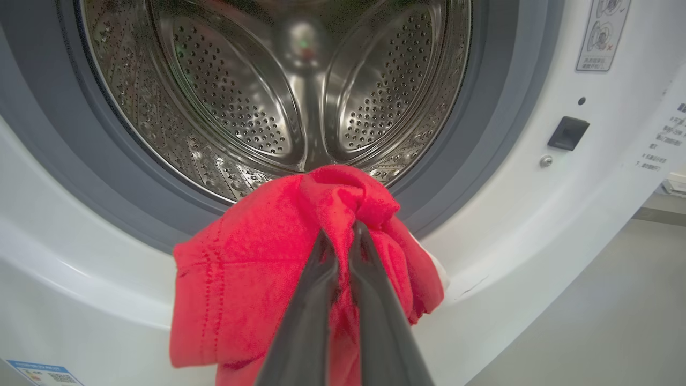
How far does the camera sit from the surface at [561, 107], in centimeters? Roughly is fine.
16

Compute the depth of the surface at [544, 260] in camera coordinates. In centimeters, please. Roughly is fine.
22

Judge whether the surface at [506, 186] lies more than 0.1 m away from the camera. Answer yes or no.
Yes.

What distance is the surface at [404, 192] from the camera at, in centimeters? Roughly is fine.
24

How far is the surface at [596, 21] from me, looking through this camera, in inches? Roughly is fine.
5

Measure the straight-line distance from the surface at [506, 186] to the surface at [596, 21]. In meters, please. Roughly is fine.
0.11

